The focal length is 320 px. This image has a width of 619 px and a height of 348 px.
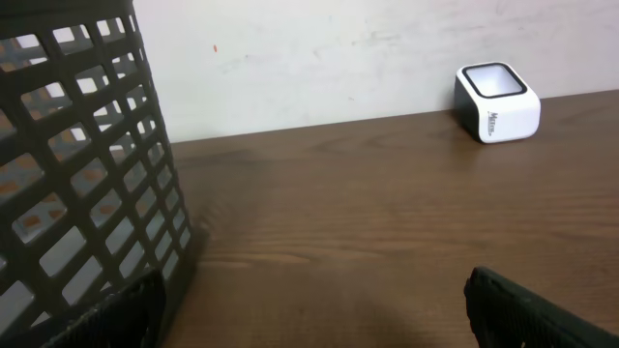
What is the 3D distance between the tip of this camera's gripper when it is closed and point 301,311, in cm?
19.6

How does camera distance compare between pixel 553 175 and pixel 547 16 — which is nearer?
pixel 553 175

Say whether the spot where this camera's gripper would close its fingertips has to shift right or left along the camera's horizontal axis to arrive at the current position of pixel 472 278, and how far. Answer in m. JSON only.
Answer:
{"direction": "right", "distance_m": 0.047}

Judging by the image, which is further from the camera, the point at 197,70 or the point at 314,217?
the point at 197,70

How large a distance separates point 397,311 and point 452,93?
446mm

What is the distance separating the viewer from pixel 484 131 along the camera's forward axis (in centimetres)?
45.4

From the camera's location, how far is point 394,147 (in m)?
0.494

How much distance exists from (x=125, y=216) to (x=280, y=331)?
150mm

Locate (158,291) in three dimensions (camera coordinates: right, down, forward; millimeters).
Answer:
(-46, 35, 94)

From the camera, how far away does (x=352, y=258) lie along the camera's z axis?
0.313 metres

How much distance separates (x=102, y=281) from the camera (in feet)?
0.613

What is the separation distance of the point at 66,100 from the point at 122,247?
9.6cm

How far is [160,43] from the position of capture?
0.531 m

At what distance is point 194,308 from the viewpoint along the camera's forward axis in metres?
0.288

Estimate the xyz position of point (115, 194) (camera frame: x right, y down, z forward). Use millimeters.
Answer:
(-133, 14, 212)

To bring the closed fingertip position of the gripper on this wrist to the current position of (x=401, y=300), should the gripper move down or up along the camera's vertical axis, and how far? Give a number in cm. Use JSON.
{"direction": "down", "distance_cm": 7.4}

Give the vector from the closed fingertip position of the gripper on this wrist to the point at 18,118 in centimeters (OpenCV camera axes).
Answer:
(-13.0, -5.9, 4.3)

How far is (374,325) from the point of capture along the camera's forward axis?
25.1 centimetres

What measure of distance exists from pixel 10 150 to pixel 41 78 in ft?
0.130

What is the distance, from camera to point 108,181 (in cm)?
19.4

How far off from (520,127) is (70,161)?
521mm

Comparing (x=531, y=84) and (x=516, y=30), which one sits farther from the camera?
(x=531, y=84)

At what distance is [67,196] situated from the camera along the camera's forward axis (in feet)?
0.531

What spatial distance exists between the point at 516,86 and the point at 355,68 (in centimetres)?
24.9

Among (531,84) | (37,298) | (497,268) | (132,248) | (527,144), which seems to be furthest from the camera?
(531,84)

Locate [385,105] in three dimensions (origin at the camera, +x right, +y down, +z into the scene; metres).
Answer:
(0.136, -0.127, 0.582)

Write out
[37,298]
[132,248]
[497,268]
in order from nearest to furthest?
[37,298], [132,248], [497,268]
